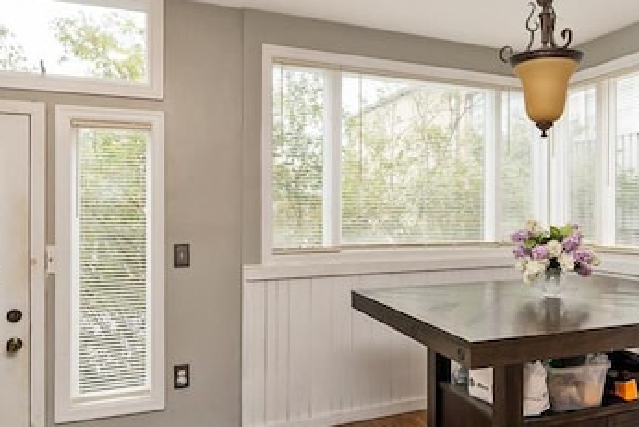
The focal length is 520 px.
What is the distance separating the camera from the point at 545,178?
3.82m

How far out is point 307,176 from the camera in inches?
130

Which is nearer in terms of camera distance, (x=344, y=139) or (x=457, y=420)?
(x=457, y=420)

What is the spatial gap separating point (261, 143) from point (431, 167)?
3.96 feet

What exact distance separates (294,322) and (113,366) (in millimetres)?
998

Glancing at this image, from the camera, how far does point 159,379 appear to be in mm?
2995

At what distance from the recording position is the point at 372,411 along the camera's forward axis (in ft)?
10.9

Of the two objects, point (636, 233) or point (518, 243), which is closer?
point (518, 243)

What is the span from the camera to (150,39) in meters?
3.03

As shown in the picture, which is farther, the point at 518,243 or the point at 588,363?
the point at 518,243

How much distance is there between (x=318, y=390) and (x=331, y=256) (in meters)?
0.84

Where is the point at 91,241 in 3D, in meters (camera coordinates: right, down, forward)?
(-1.19, 0.15, 2.96)

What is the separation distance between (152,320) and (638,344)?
2.40 metres

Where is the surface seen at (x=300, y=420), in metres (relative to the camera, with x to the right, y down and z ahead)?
(-0.10, 1.26, 3.18)

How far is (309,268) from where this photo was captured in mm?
3218

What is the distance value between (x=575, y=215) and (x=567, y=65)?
1.94 metres

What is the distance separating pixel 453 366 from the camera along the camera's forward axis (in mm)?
2296

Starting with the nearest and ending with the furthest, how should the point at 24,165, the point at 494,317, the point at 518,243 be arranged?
the point at 494,317
the point at 518,243
the point at 24,165

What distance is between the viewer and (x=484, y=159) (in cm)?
376

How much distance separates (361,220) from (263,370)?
1106 millimetres

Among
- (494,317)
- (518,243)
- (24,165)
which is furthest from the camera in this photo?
(24,165)

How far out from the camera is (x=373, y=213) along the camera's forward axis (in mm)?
3453

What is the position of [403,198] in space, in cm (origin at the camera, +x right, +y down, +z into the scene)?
(59, -10, 353)
